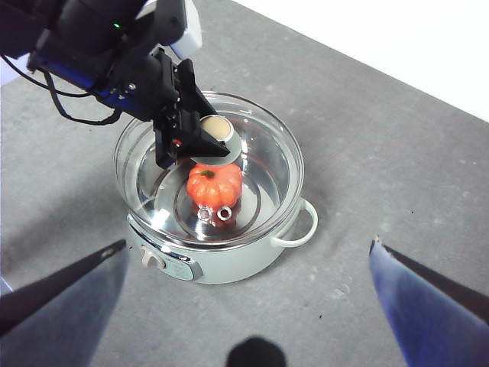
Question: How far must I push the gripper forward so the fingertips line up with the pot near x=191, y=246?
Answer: Around 22.9 centimetres.

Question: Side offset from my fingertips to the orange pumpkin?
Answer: 5.0 centimetres left.

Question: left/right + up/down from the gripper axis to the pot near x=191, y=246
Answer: 6.8 centimetres left, 14.1 centimetres down.

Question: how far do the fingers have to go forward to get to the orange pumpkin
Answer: Around 31.6 centimetres.

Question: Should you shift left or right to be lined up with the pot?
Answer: Left.

